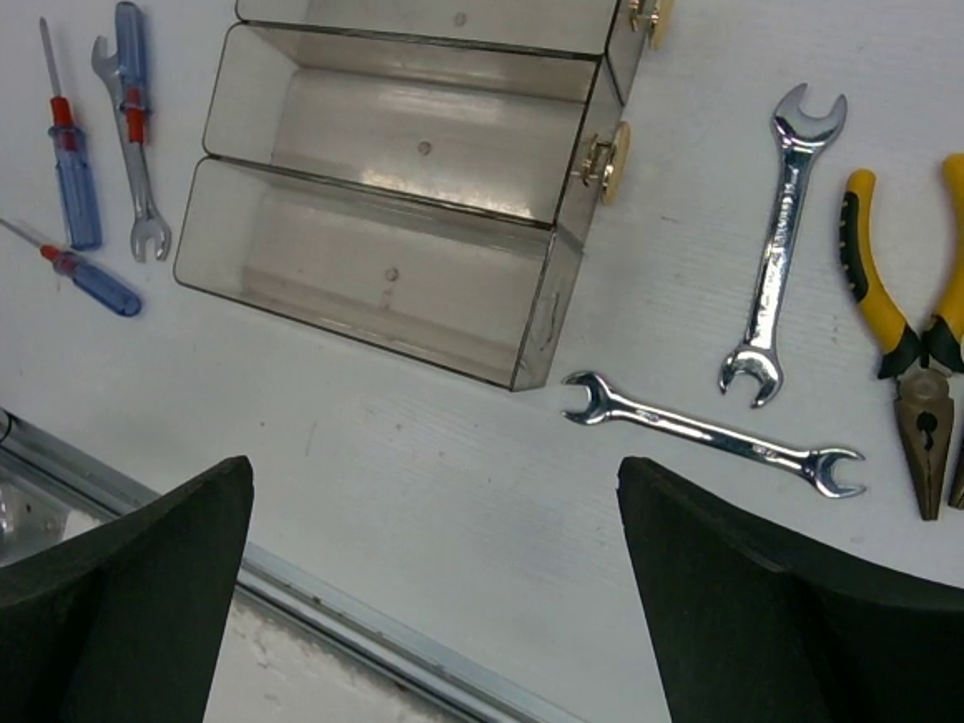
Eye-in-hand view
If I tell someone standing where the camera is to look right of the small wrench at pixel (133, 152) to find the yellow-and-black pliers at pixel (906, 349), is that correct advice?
yes
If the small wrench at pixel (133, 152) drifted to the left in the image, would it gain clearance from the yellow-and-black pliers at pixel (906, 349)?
yes
